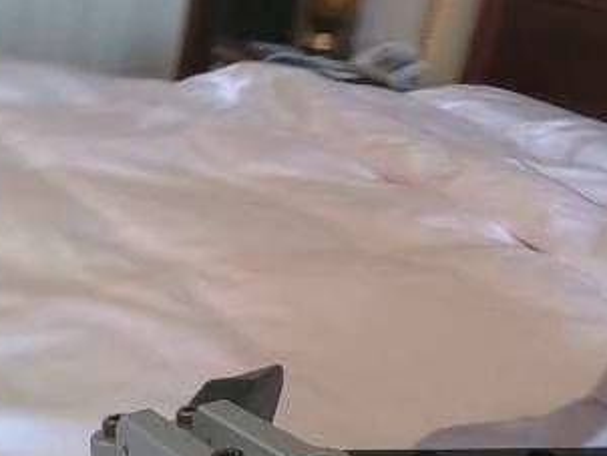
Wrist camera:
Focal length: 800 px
Given 60 inches, is point (x=431, y=408) nearer the camera than that? Answer in JSON.
Answer:
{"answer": true}
At what distance from the camera does point (x=23, y=306) appear? In inches, please. Answer in JSON.
Answer:
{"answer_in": 24.3}
Can you tell how far point (x=497, y=246) is from the camera? In inches, please. Answer in JSON.
Answer:
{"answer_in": 39.5}
Point (x=73, y=234) closer than 70 inches to the lens? Answer in JSON.
Answer:
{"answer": true}
Judge whether point (x=61, y=354) lies more than 50 inches away from the camera. Answer in JSON.
Answer:
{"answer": false}
